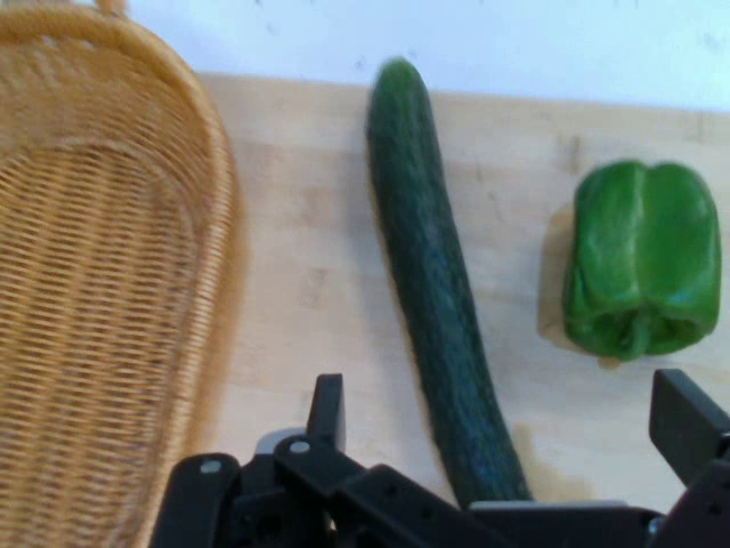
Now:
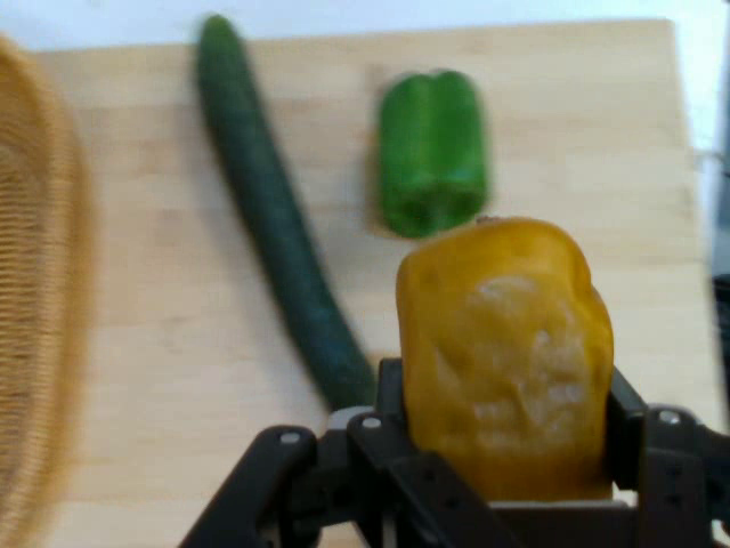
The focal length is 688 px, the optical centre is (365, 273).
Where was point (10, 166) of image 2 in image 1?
[166, 195]
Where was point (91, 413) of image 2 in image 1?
hidden
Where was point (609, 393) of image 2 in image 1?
out of view
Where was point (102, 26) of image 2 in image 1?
[281, 59]
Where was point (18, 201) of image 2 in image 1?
[168, 234]
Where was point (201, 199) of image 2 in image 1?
[356, 262]
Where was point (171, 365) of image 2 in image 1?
hidden
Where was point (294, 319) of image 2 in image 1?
[445, 427]
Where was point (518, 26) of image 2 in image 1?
out of view
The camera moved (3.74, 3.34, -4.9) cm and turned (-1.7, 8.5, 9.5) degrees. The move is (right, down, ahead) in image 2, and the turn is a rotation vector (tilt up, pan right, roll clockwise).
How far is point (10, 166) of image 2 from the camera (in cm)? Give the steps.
Same point in image 1: (166, 195)
Lens distortion: small
With the camera's turn undone = (166, 195) rotated by (1.7, -8.5, -9.5) degrees = (36, 214)
Disparity in y = 214 − 166 = 48 px
Pixels from centre = 214 − 273 = -59 px
Depth = (focal length × move down − pixels from centre × move ahead) / disparity = (688 × 3.34 − (-59) × (-4.9)) / 48 = (2297.92 − 289.1) / 48 = 2008.82 / 48 = 41.9 cm
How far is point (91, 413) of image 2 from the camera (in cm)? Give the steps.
Same point in image 1: hidden, so can't triangulate
Depth ≈ 38.7 cm
